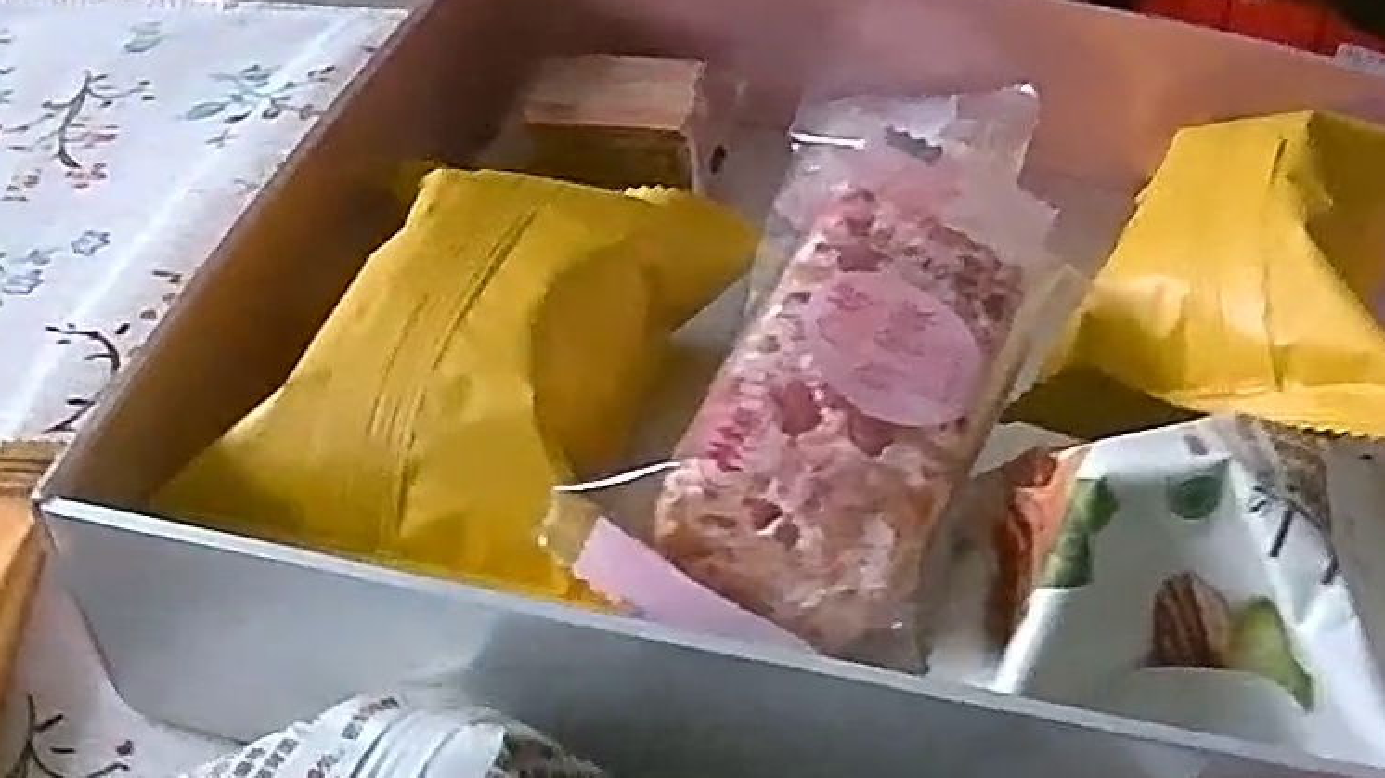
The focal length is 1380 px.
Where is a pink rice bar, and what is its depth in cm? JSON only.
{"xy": [801, 505], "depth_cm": 17.0}
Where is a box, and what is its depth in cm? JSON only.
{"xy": [812, 765], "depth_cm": 16.0}
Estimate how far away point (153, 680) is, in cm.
19.9
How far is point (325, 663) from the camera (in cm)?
17.9
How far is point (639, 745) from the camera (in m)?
0.169
